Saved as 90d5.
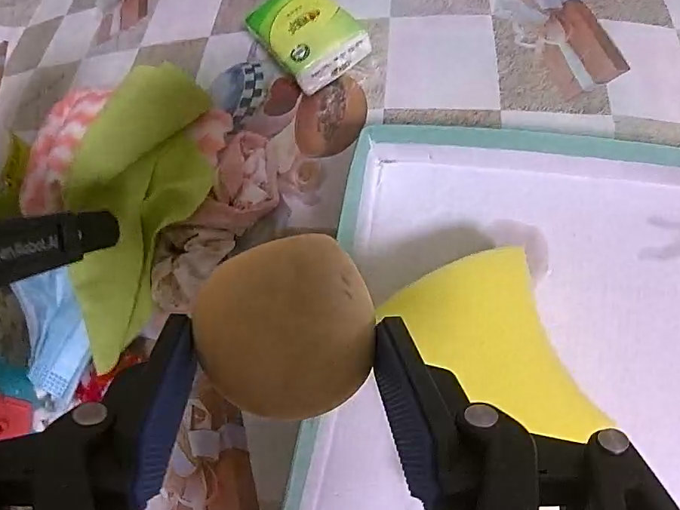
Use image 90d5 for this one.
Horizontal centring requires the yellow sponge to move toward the left.
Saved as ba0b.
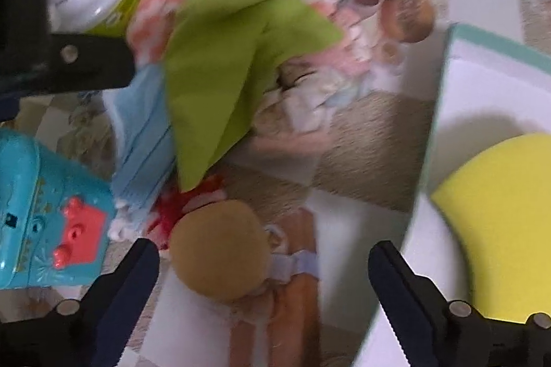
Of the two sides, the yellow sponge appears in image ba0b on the right.
